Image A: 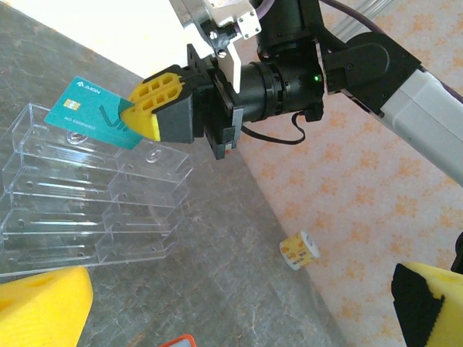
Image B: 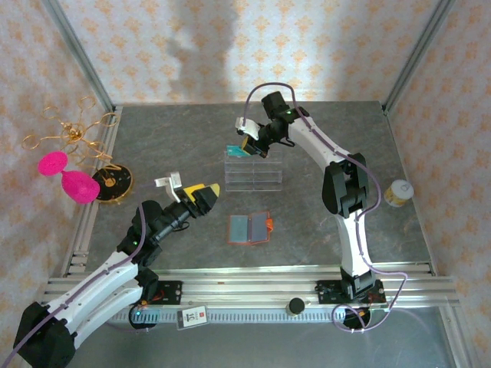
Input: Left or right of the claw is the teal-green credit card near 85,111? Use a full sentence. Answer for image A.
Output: Relative to the gripper, the teal-green credit card near 85,111 is on the left.
